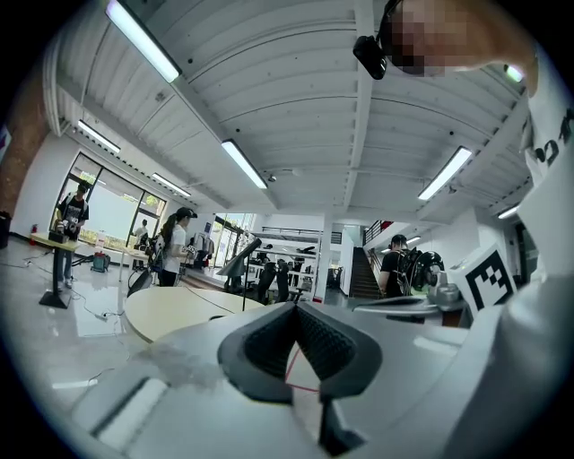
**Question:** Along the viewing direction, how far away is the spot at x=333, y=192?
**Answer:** approx. 2.53 m

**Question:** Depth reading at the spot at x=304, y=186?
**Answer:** approx. 2.49 m

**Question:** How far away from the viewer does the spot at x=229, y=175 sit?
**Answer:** approx. 2.43 m

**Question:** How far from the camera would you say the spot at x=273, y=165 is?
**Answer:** approx. 2.04 m

